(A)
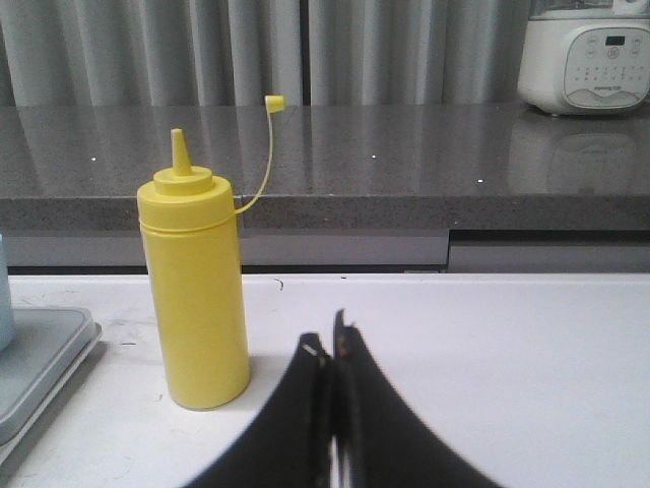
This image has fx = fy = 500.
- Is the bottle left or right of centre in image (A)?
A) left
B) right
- A
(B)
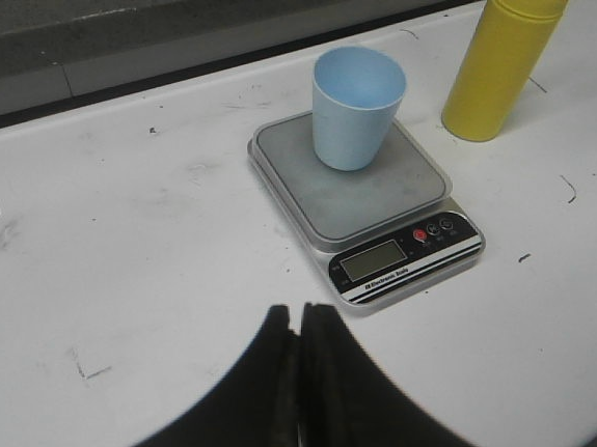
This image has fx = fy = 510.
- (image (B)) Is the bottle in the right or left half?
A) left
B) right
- B
